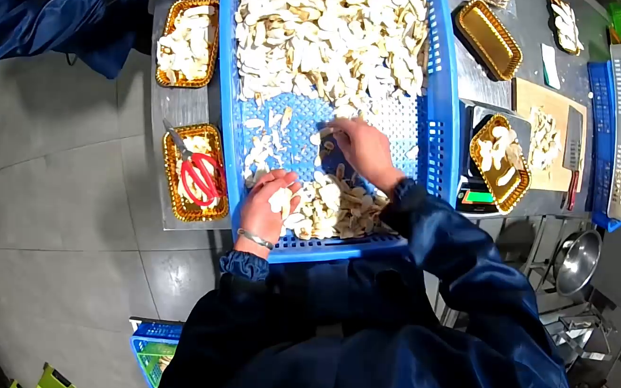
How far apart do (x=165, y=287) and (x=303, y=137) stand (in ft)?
3.993

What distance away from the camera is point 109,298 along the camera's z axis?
1.318m

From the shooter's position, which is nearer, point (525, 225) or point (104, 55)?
point (104, 55)

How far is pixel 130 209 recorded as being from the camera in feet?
4.122

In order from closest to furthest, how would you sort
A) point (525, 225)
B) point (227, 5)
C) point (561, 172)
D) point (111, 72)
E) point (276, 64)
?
1. point (227, 5)
2. point (276, 64)
3. point (111, 72)
4. point (561, 172)
5. point (525, 225)

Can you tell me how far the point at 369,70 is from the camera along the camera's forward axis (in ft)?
1.666

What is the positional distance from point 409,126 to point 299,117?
0.225 m

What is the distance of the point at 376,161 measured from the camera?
43.9 cm

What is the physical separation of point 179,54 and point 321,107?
11.71 inches

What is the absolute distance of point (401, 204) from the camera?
1.321 ft

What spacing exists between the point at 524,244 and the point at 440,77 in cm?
156.1

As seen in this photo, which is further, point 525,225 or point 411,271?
point 525,225

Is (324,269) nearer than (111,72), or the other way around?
(324,269)

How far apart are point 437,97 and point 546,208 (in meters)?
0.544

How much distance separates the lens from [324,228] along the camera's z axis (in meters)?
0.556

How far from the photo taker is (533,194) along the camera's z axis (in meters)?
0.630

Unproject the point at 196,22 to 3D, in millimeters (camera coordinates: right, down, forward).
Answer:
(-216, -338, 464)

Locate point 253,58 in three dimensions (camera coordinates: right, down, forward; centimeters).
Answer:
(-9.5, -23.6, 45.8)

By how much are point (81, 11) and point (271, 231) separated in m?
0.469

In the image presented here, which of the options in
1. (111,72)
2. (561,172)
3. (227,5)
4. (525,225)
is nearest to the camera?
(227,5)

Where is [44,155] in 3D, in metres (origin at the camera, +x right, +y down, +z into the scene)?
(-1.503, -0.251, 1.123)

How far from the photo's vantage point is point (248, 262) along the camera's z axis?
386 millimetres

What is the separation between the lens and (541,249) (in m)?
1.472
